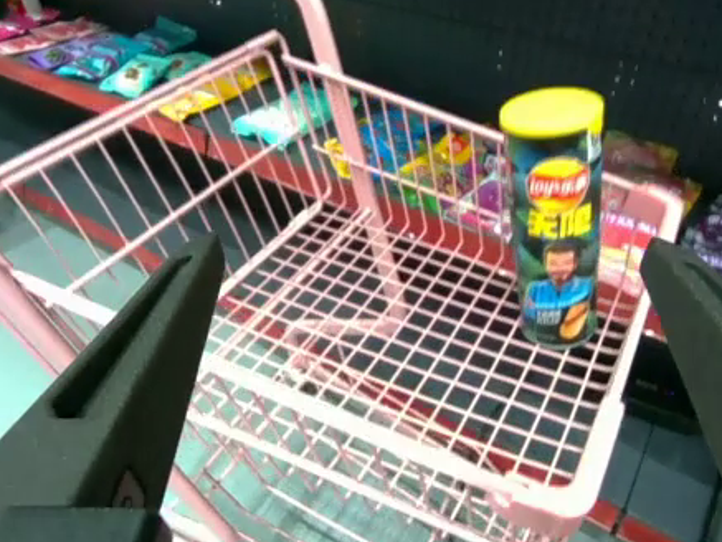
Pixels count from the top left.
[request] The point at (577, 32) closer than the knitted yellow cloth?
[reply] Not found
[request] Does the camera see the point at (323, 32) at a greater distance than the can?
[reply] Yes
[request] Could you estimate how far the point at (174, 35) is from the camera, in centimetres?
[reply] About 125.2 cm
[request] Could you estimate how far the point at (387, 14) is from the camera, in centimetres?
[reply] About 91.3 cm
